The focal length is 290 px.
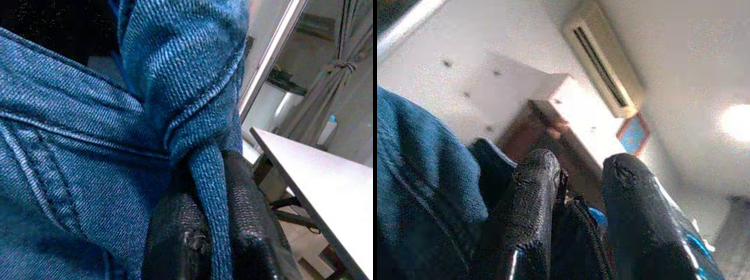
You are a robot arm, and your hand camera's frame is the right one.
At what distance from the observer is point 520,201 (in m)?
0.067

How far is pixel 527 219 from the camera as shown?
0.207 feet

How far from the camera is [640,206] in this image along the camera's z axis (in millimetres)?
69

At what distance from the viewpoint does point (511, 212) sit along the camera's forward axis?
0.212ft
